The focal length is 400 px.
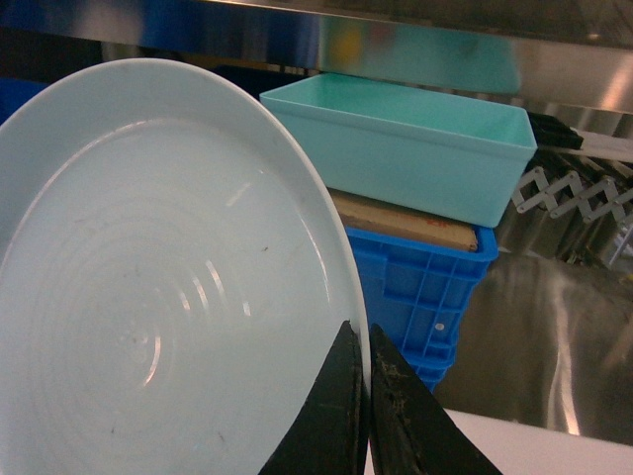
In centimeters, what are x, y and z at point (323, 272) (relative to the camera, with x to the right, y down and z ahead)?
(0.0, 0.6, 10.2)

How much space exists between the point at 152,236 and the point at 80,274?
3.3 cm

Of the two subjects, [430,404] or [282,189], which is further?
[282,189]

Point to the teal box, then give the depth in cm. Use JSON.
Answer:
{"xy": [415, 148], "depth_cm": 44.1}

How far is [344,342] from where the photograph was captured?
8.6 cm

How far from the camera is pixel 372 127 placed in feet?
1.464

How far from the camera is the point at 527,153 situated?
1.324 ft

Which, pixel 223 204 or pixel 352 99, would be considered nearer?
pixel 223 204

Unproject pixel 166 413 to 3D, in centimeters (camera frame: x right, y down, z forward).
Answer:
(-4.7, 5.0, 12.0)

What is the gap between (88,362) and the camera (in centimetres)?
13.4

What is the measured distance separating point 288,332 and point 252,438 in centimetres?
3.1

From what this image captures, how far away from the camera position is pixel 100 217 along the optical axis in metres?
0.142

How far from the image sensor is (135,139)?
13.8 centimetres

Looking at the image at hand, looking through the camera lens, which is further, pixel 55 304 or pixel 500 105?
pixel 500 105

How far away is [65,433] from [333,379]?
0.355 ft

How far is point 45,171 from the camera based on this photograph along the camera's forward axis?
147 millimetres

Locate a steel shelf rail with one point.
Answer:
(396, 41)

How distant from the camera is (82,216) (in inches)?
5.68

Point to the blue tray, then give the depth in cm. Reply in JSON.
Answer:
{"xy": [410, 295], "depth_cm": 44.8}

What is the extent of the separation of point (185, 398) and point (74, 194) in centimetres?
8.7
